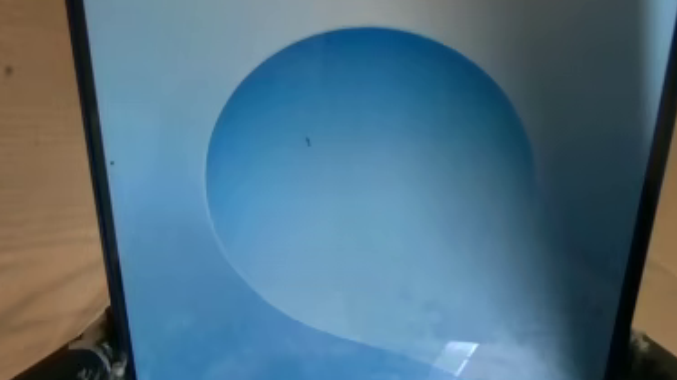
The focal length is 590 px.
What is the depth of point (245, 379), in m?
0.09
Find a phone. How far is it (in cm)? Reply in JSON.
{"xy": [381, 6], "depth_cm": 7.4}
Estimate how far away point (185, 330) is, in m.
0.09
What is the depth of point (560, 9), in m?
0.07
